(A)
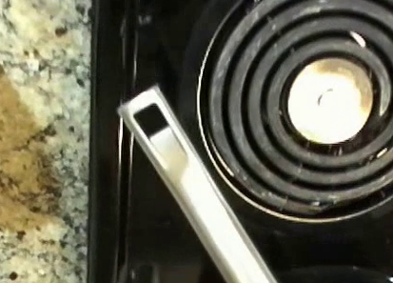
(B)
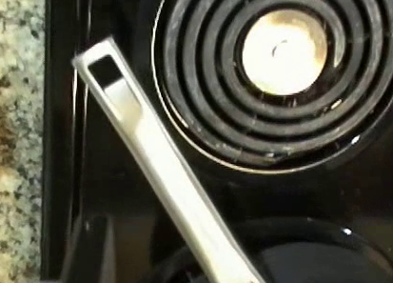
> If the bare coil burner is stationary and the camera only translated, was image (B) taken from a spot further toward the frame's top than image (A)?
no
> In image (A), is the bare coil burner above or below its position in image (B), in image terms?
below
